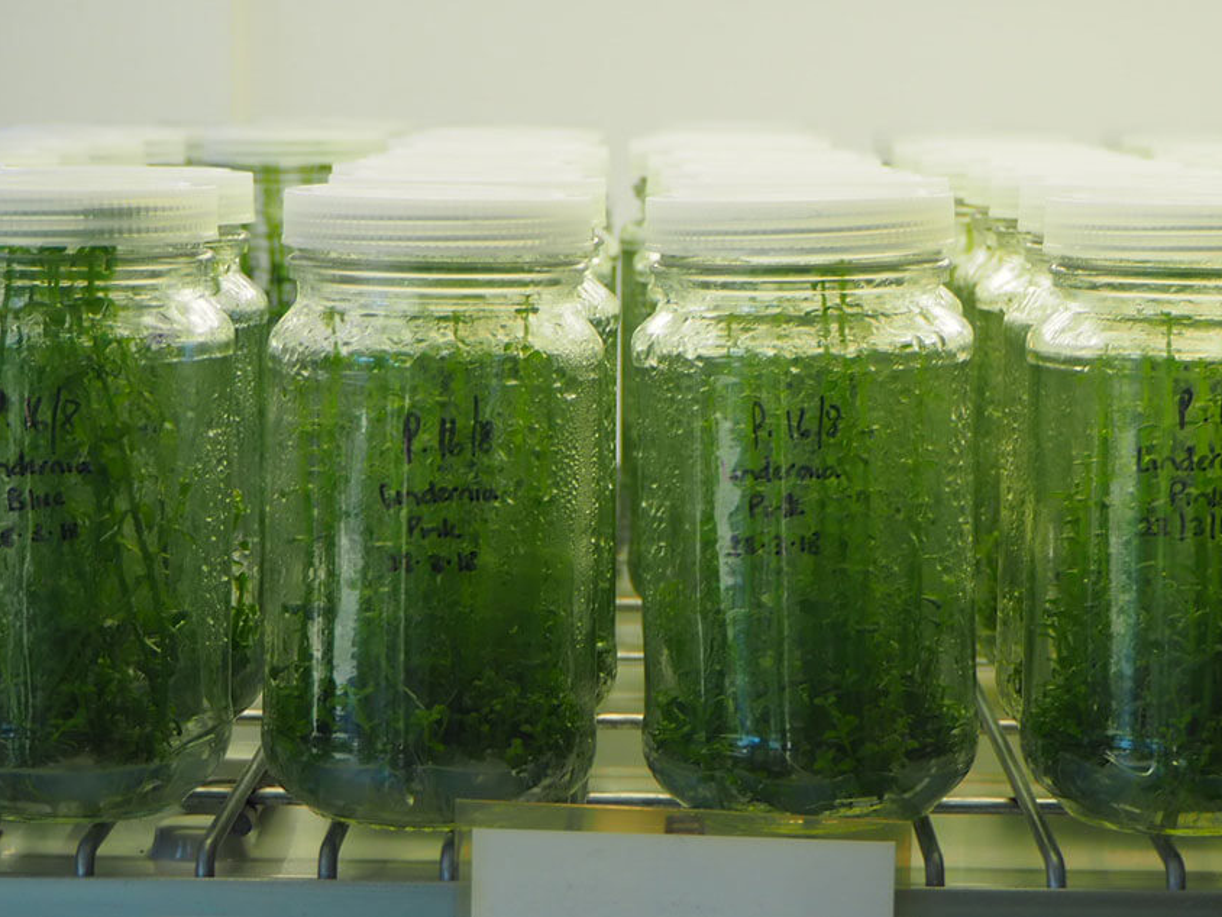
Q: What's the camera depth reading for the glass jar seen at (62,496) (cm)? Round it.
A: 65
